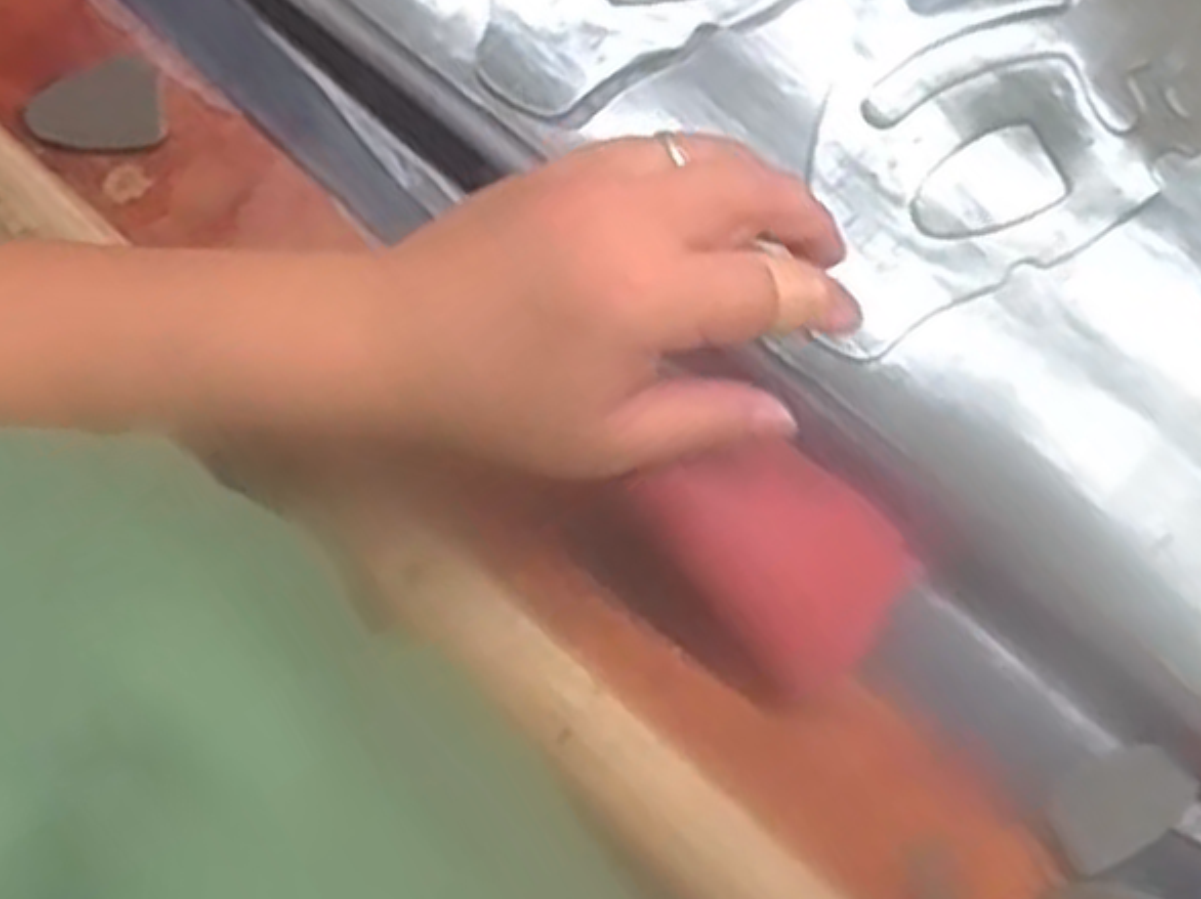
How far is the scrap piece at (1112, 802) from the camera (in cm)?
44.7
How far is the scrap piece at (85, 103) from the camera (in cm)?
51.7
